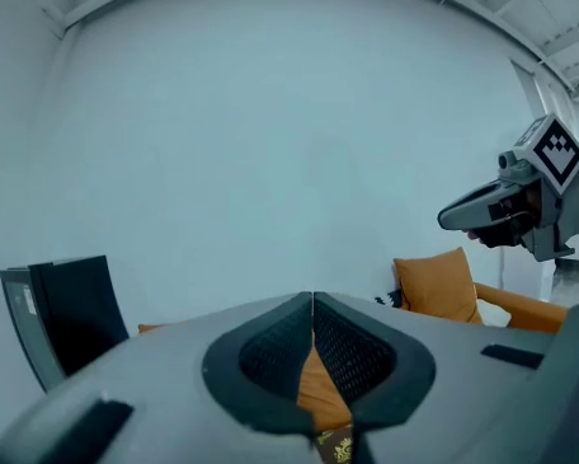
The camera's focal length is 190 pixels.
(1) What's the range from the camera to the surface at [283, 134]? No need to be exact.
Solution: Estimated at 29in.
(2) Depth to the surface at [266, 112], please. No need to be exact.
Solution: The depth is 29in.
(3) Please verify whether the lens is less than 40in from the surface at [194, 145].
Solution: Yes
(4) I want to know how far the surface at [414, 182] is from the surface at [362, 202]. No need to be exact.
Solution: 12in
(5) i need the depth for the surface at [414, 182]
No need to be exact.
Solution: Depth: 30in.
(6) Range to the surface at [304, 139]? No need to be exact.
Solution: 29in or so.
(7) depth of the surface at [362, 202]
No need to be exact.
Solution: Depth: 30in.
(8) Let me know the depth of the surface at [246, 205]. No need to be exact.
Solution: Approximately 30in.
